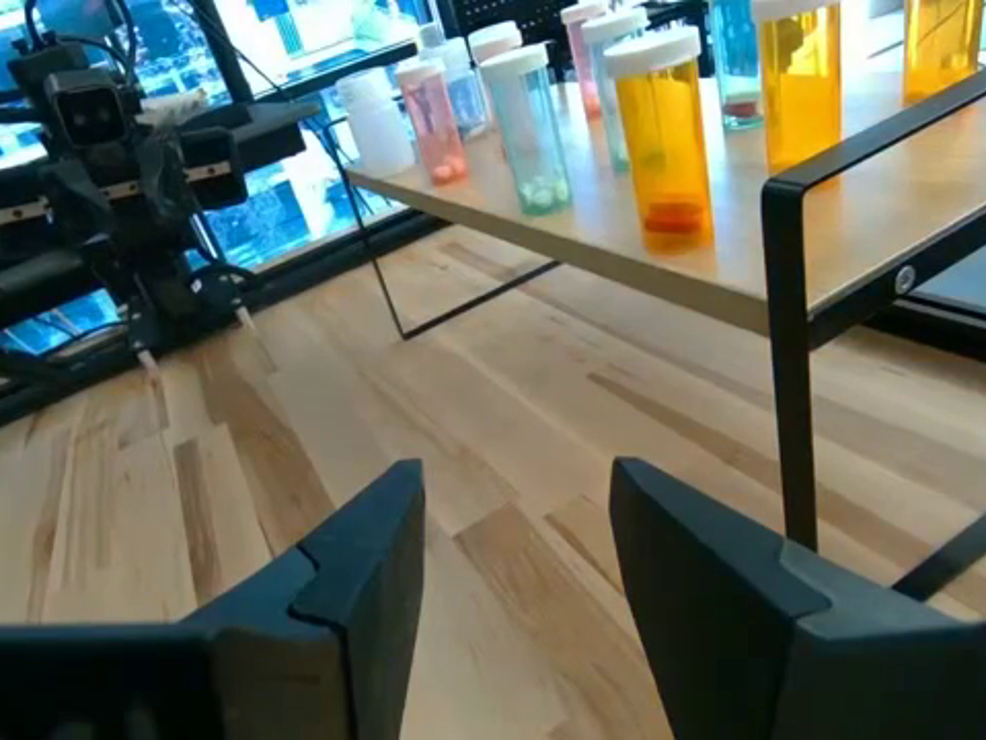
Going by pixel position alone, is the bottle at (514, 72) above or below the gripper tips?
The bottle at (514, 72) appears above the gripper tips in the image.
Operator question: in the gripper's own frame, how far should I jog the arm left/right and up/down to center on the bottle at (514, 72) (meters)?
To line the gripper up with the bottle at (514, 72) in its own frame, it should move 0.007 meters to the right and 0.073 meters up.
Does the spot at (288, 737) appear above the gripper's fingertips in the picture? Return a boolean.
False.
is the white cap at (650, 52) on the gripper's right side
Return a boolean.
True
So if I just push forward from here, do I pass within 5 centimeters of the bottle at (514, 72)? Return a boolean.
False
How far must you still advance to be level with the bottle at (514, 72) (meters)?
0.182 meters along the approach axis.
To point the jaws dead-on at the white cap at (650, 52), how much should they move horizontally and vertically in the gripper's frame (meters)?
Shift 0.040 meters to the right and 0.074 meters up.
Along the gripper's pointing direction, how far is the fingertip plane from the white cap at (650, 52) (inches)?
Around 4.3 inches to go.
